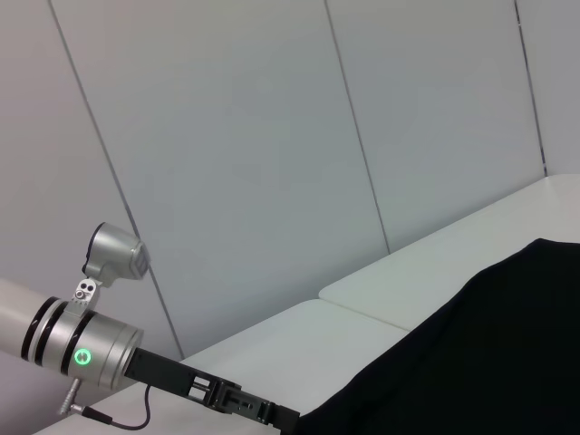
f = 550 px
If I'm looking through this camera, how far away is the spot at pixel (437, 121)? 969 mm
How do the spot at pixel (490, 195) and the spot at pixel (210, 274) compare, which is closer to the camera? the spot at pixel (210, 274)
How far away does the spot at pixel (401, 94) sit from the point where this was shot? 930 mm
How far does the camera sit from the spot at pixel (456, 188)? 1009 mm
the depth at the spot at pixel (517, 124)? 1044 mm
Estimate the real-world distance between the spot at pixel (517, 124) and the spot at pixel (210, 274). 642 mm
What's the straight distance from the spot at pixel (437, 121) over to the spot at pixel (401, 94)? 89 mm
